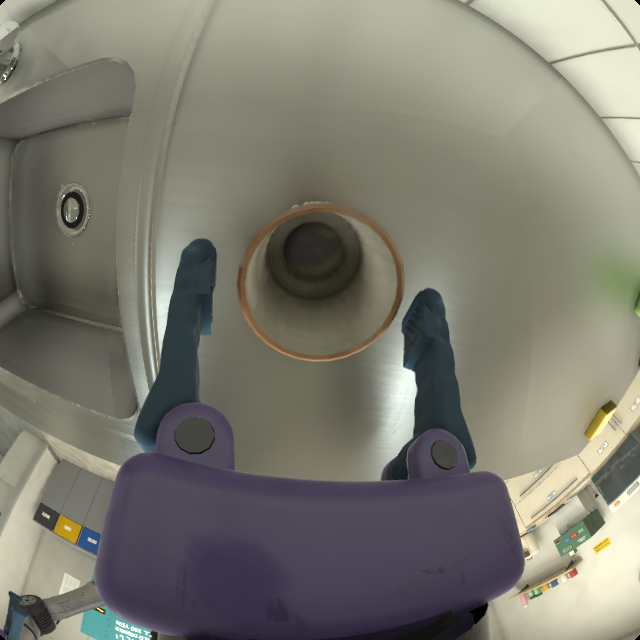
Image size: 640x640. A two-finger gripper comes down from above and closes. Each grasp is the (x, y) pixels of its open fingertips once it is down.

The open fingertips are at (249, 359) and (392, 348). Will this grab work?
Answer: No

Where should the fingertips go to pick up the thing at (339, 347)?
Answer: [[231, 260], [400, 249]]

